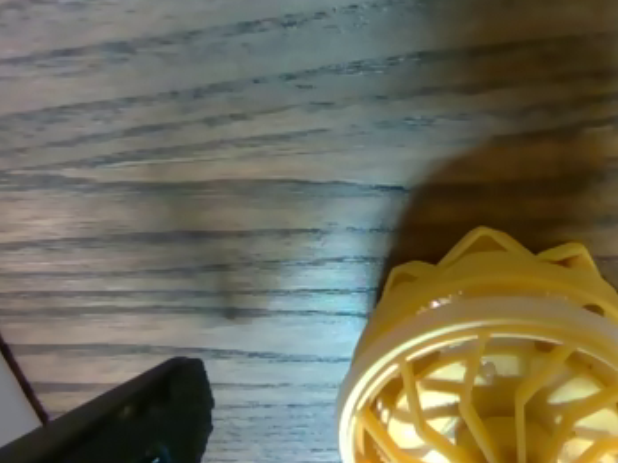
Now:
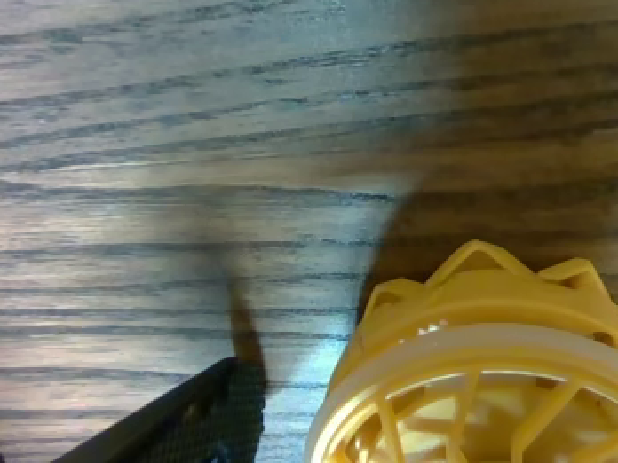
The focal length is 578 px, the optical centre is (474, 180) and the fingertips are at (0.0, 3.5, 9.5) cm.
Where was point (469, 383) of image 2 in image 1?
[478, 347]
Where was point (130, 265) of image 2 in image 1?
[174, 250]
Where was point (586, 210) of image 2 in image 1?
[580, 199]
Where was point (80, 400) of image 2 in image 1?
[126, 373]
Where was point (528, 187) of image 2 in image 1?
[527, 179]
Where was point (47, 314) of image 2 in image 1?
[98, 296]
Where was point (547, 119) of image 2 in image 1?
[544, 119]
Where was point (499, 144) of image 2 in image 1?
[502, 141]
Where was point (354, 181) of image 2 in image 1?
[373, 175]
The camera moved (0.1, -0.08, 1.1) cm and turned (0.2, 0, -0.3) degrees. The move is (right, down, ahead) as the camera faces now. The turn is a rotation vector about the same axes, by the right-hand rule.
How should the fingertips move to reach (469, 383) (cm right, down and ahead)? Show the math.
Same point in image 1: (478, 347)
Lens distortion: small
Corrected for the turn = (478, 347) rotated by (-0.2, 0, 0.3) degrees = (477, 349)
Disparity in y = 349 - 383 = -34 px
Pixels from centre = 349 - 180 = 169 px
Depth = (focal length * move down - pixels from centre * move ahead) / disparity = (578 * (-0.08) - 169 * 1.1) / (-34) = (-46.24 - 185.9) / (-34) = -232.14 / (-34) = 6.8 cm
Right of the camera = (x - centre x) * depth / focal length = (469 - 474) * 6.8 / 578 = -0.1 cm
Down from the camera = (y - centre y) * depth / focal length = (383 - 180) * 6.8 / 578 = 2.4 cm
From the fingertips = (right, down, depth) - fingertips = (-0.1, 2.4, 6.8) - (0.0, 3.5, 9.5) = (-0.1, -1.1, -2.7) cm
If I closed now, would that point be between the fingertips? no
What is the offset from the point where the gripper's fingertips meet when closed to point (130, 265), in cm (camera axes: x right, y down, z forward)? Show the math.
Same point in image 1: (174, 250)
Lens distortion: small
Corrected for the turn = (174, 250) rotated by (-0.2, 0, 0.3) degrees = (174, 250)
Disparity in x = 174 - 130 = 44 px
Pixels from centre = 174 - 474 = -300 px
Depth = (focal length * move right - pixels from centre * move ahead) / disparity = (578 * 0.1 - (-300) * 1.1) / 44 = (57.8 - (-330)) / 44 = 387.8 / 44 = 8.8 cm
Right of the camera = (x - centre x) * depth / focal length = (130 - 474) * 8.8 / 578 = -5.2 cm
Down from the camera = (y - centre y) * depth / focal length = (265 - 180) * 8.8 / 578 = 1.3 cm
From the fingertips = (right, down, depth) - fingertips = (-5.2, 1.3, 8.8) - (0.0, 3.5, 9.5) = (-5.2, -2.2, -0.7) cm
If I closed now, would that point be between the fingertips? no
